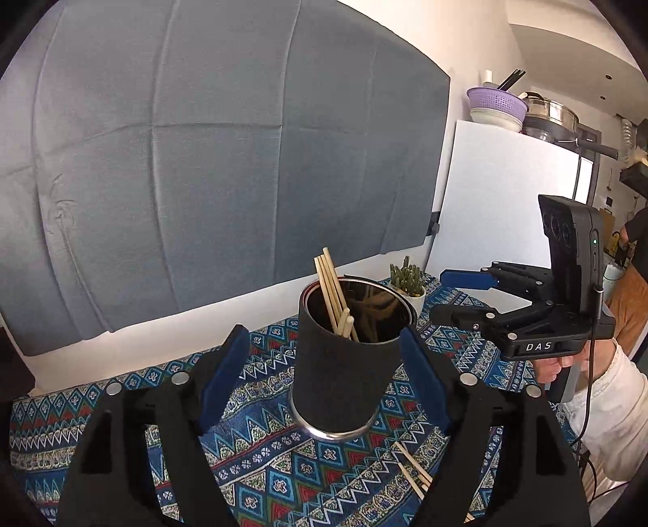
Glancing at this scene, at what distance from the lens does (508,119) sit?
530 millimetres

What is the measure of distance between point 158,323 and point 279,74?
0.46 metres

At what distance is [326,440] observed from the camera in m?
0.24

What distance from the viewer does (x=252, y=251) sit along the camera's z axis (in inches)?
17.03

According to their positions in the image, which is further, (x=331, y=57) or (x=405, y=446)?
(x=331, y=57)

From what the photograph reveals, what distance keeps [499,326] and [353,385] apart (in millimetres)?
127

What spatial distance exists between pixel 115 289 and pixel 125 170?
18.1 centimetres

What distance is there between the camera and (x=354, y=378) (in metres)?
0.19

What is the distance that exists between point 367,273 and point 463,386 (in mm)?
625

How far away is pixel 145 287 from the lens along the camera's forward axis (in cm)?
32.4

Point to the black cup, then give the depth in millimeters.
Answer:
(344, 357), 179 millimeters

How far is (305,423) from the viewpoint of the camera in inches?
9.77

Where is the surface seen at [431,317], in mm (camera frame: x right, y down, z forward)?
(85, 41, 179)

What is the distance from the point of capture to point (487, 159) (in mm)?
636

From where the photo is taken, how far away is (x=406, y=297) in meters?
0.40

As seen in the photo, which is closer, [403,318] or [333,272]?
[403,318]

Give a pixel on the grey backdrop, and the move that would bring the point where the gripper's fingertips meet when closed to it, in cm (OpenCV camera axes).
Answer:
(227,154), offset (-14.1, -19.7, 19.6)

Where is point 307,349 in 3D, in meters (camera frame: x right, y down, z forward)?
(-0.013, 0.071, 0.199)

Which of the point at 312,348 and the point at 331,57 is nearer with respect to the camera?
the point at 312,348
